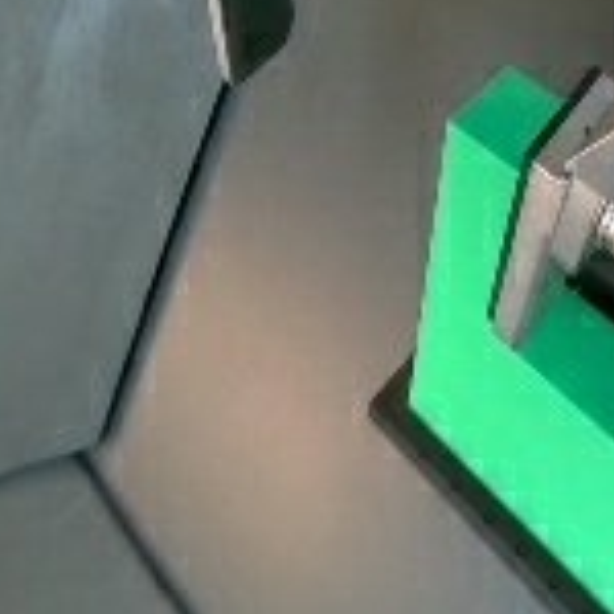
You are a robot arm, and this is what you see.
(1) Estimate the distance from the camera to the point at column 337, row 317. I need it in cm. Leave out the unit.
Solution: 29.8
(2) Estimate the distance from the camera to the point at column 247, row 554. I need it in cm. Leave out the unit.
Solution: 32.6
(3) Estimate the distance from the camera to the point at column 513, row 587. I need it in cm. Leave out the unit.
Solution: 25.2
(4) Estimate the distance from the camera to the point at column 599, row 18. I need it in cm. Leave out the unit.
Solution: 23.5
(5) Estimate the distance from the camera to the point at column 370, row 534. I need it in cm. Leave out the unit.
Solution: 28.7
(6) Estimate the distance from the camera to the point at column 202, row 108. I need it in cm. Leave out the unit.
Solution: 32.9
